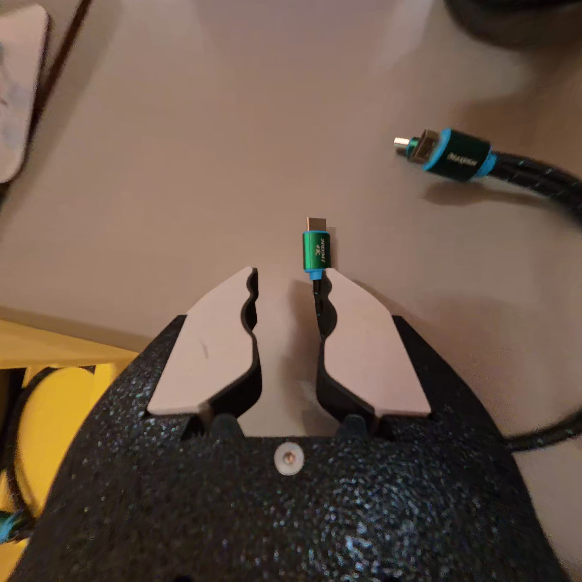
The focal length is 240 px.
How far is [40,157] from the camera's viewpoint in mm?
272

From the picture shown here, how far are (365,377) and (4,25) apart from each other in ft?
1.901

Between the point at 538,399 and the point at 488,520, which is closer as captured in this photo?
the point at 488,520

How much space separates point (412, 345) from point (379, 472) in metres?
0.044

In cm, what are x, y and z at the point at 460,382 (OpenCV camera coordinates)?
(4.8, 2.6, 6.8)

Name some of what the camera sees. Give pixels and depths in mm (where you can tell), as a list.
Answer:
- table [189,157]: 223 mm
- thick braided cable [535,179]

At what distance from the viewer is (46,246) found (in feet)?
0.834

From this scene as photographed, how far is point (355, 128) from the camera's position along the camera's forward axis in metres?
0.188

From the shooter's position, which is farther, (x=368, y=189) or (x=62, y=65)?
(x=62, y=65)

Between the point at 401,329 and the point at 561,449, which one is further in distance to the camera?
the point at 561,449

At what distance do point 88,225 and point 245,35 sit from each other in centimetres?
23.2

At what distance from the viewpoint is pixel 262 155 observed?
0.205m

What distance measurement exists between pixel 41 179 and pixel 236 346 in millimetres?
348

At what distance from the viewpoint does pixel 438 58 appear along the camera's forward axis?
7.02 inches

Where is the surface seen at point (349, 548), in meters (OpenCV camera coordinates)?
(0.009, 0.041, 0.039)

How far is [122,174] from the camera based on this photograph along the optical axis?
0.788 ft

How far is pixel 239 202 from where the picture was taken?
20.5 cm

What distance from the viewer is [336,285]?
0.110m
